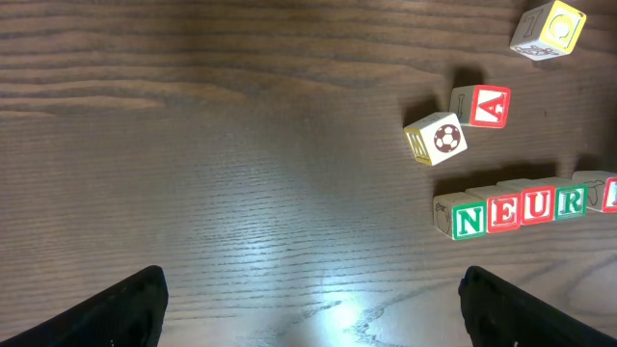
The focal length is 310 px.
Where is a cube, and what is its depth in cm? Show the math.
Location: (549, 28)
Endpoints: (522, 18), (574, 44)
Apparent span = sqrt((574 - 522)^2 + (44 - 18)^2) = 58 px
Actual span ≈ 4.2 cm
Depth = focal length * actual span / apparent span = 310 * 4.2 / 58 = 22.4 cm
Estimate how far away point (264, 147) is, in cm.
24.6
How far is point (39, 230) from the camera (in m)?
0.24
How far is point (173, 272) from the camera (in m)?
0.26
